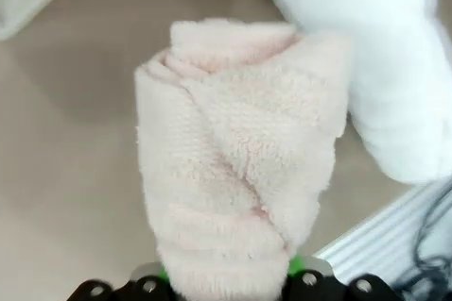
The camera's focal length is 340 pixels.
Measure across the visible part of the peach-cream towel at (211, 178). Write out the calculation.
True size ≈ 5.8 cm
Edge pixels: (143, 178), (328, 178)
Size in the image = 328 - 143 = 185 px
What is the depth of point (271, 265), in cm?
10.3
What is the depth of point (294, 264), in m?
0.116
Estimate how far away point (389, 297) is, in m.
0.094
